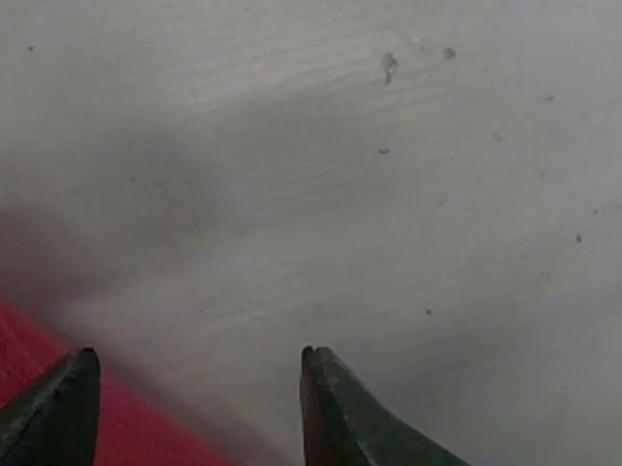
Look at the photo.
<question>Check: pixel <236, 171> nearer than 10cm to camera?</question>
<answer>no</answer>
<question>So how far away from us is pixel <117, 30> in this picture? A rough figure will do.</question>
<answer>The camera is 17cm from pixel <117, 30>.</answer>
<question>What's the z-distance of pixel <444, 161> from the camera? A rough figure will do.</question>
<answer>Looks like 20cm.</answer>
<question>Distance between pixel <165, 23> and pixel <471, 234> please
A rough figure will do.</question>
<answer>About 10cm, straight-line.</answer>
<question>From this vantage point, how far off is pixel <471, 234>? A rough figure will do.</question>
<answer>Maybe 21cm.</answer>
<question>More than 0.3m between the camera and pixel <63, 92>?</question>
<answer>no</answer>
